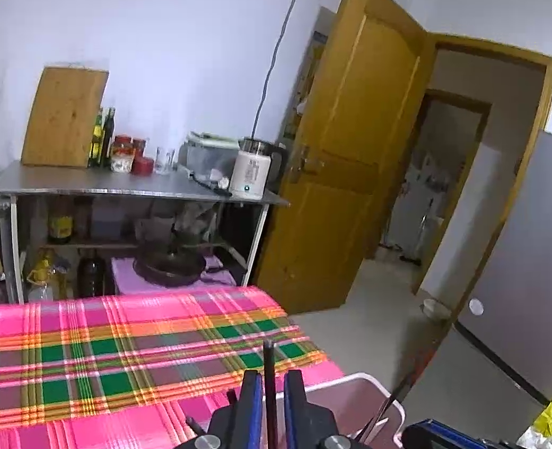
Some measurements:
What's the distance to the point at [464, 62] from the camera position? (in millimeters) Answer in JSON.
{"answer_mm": 2577}
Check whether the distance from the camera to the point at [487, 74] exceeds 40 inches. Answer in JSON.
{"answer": true}
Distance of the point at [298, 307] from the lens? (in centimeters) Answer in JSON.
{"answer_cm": 194.6}
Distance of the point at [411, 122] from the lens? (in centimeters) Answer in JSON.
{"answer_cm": 186.0}
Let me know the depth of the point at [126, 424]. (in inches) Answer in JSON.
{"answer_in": 11.1}
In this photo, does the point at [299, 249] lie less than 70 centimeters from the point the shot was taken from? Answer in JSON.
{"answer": false}
